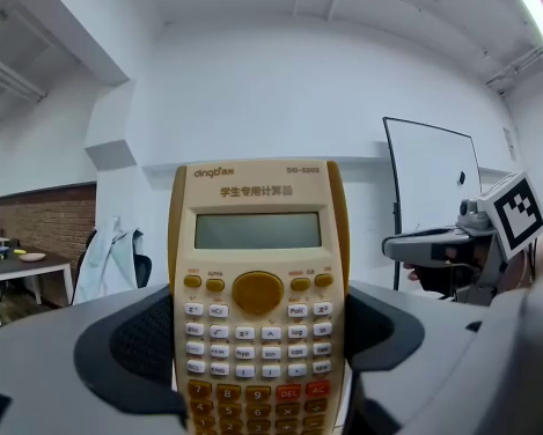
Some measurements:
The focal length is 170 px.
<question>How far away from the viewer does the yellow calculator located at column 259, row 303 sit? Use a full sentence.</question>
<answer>The range from the camera to the yellow calculator located at column 259, row 303 is 8.4 cm.</answer>
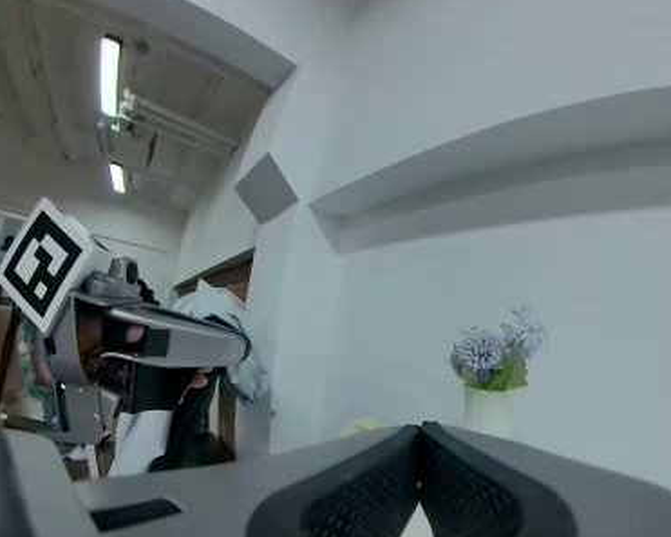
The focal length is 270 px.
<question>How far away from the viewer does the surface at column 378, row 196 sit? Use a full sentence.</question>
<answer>The range from the camera to the surface at column 378, row 196 is 82.9 cm.</answer>
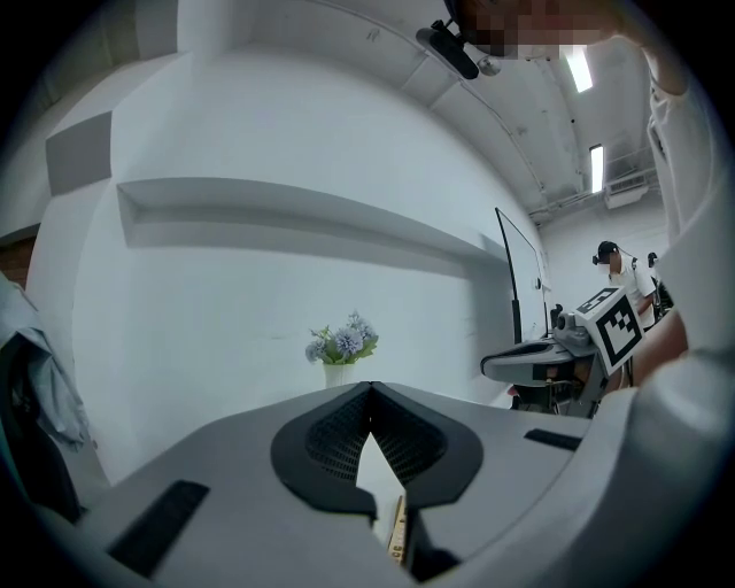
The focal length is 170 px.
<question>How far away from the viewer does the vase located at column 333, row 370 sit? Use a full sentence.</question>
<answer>The range from the camera to the vase located at column 333, row 370 is 35.2 cm.</answer>
